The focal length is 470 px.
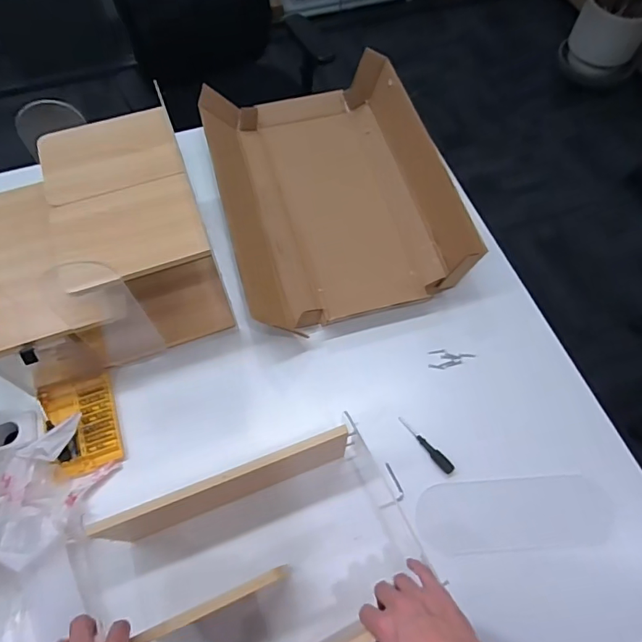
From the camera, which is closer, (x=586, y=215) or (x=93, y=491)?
(x=93, y=491)

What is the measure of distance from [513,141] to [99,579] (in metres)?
2.132

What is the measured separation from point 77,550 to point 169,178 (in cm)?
55.4

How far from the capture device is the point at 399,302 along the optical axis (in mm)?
849

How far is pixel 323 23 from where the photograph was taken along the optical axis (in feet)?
7.927

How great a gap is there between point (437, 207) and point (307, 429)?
0.471 metres

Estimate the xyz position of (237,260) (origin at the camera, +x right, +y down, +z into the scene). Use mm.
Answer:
(-148, -106, 837)

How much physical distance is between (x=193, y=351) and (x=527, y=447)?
0.586 m

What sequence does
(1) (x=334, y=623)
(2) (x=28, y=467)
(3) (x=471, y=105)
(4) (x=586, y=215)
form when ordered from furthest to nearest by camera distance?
1. (3) (x=471, y=105)
2. (4) (x=586, y=215)
3. (2) (x=28, y=467)
4. (1) (x=334, y=623)

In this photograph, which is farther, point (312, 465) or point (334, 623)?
point (312, 465)

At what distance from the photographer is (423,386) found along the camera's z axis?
80.2cm

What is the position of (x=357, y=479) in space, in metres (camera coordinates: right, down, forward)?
(0.057, 0.247, 0.739)

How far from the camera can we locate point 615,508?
0.718m

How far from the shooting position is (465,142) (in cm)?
221.6

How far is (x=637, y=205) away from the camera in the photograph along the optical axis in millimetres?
1716

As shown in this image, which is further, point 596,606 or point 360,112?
point 360,112

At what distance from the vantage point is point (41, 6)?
6.632 feet

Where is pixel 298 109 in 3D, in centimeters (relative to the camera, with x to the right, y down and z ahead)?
(-5.1, -48.1, 107.7)

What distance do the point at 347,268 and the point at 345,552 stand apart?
48.7cm

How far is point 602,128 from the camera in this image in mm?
1908

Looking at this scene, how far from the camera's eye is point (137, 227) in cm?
67.5

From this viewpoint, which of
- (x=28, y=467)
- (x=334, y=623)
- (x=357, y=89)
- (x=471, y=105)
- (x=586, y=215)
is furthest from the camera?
(x=471, y=105)

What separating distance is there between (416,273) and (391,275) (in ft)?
0.152
